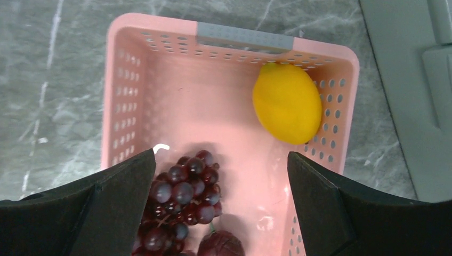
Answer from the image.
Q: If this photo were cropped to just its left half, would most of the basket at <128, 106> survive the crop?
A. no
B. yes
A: B
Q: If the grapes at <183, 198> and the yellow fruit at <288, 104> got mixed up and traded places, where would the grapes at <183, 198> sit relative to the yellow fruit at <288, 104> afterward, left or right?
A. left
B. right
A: B
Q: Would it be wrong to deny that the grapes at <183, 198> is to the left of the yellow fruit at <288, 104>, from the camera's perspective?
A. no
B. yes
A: B
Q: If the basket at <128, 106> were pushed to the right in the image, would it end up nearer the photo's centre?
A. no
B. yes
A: B
